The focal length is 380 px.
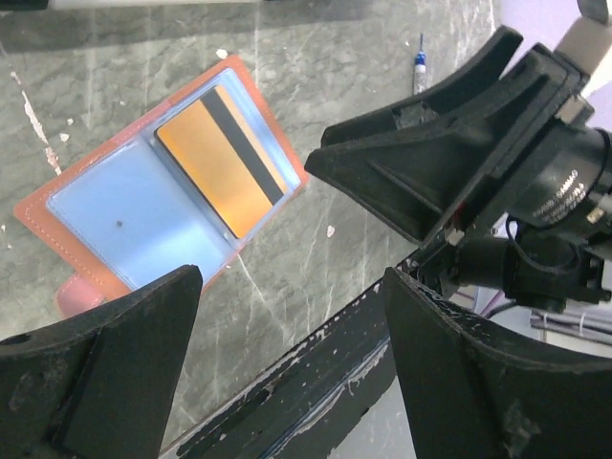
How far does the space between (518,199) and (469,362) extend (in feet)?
0.458

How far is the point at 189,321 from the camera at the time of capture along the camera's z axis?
137mm

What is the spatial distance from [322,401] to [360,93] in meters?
0.276

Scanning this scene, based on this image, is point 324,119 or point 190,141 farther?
point 324,119

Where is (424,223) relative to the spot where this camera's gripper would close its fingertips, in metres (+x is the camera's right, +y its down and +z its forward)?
(0.062, -0.023, 0.051)

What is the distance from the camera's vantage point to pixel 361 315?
14.10 inches

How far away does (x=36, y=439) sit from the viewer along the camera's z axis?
6.3 centimetres

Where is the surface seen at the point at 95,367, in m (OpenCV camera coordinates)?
(-0.042, 0.027, 0.075)

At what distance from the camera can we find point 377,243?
369mm

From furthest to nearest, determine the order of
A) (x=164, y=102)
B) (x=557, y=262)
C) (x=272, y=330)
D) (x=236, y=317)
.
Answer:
(x=557, y=262)
(x=272, y=330)
(x=236, y=317)
(x=164, y=102)

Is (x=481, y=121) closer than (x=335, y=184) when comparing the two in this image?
Yes

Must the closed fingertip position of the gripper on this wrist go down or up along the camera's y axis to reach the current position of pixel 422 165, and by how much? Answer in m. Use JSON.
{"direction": "up", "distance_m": 0.051}

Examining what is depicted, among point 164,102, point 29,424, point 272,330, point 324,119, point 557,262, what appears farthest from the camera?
point 557,262

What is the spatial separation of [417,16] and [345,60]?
5.25 inches

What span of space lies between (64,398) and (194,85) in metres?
0.206

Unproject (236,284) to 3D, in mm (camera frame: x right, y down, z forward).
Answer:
(-48, 37, 264)

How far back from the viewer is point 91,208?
19.2 centimetres

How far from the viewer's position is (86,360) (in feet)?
0.236

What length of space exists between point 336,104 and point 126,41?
0.169m

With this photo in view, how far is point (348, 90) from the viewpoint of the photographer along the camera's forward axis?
32.7 centimetres

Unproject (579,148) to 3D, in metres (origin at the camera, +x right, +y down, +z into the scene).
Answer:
(0.129, -0.039, 0.174)

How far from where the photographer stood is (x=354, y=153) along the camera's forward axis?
193mm

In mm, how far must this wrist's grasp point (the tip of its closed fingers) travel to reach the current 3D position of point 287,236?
145

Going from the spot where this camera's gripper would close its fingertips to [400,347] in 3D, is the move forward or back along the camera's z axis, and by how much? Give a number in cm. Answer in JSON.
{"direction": "back", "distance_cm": 2.8}

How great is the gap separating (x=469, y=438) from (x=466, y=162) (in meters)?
0.133

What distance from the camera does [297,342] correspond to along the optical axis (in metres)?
0.307
